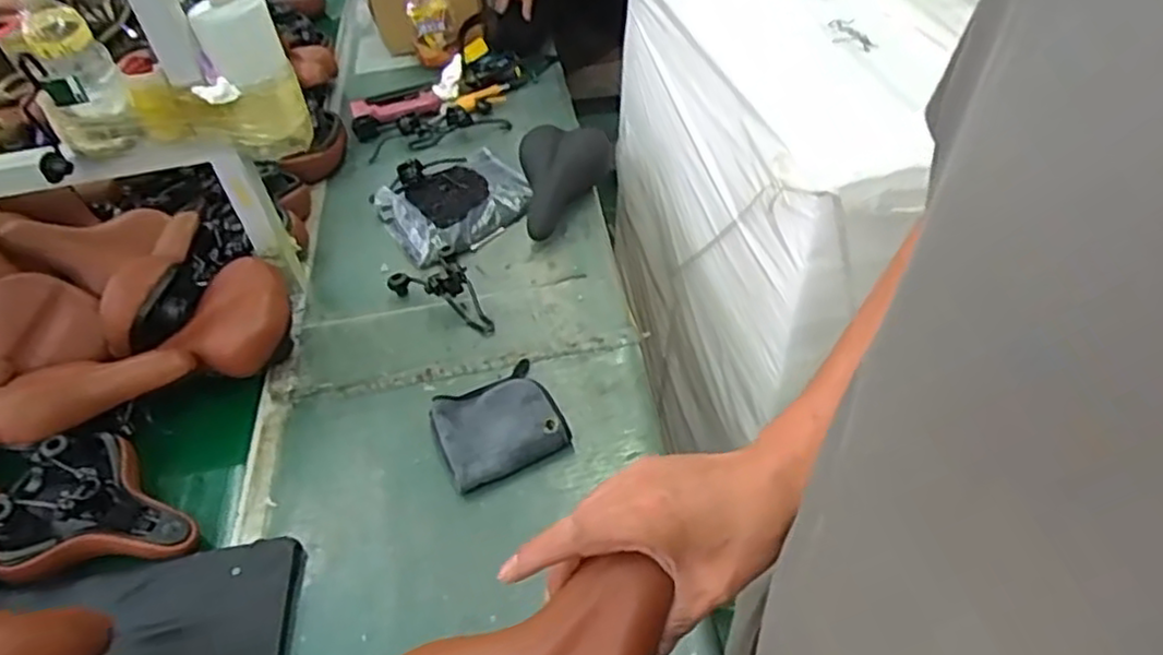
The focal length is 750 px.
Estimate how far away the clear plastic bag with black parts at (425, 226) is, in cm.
134.5
